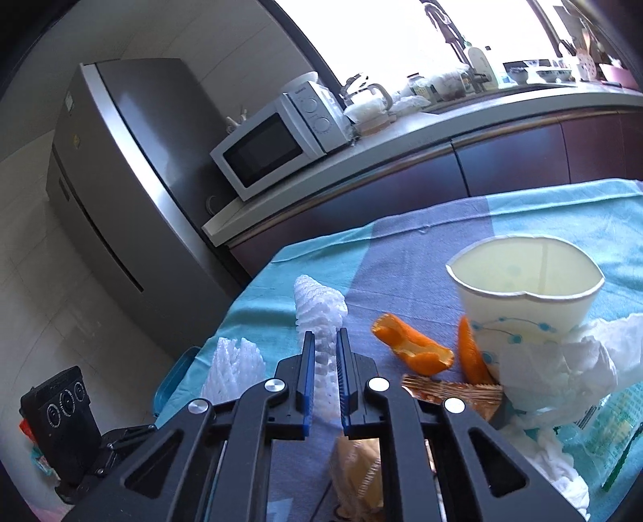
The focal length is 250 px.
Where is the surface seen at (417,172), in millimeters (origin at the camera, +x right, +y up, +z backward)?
(215, 244, -500)

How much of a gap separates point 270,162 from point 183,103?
1.851ft

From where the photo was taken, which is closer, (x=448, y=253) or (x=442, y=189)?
(x=448, y=253)

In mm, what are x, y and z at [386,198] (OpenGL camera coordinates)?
(151, 192, -559)

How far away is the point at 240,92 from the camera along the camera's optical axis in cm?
88.0

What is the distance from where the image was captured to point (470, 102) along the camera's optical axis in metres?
0.612

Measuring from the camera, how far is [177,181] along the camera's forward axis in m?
0.687

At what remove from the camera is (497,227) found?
0.220 m

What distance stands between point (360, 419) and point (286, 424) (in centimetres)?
2.3

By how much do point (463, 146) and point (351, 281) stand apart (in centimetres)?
43.1

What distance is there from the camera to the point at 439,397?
12.8 centimetres

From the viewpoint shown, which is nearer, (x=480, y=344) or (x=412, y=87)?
(x=480, y=344)

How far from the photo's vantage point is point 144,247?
2.373ft

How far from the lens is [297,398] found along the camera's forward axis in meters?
0.075

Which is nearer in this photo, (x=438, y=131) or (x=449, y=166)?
(x=438, y=131)

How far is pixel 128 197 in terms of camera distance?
59.6 cm

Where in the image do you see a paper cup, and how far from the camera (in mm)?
(523, 297), 78 mm

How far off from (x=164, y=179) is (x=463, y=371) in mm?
883

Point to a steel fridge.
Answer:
[119, 180]
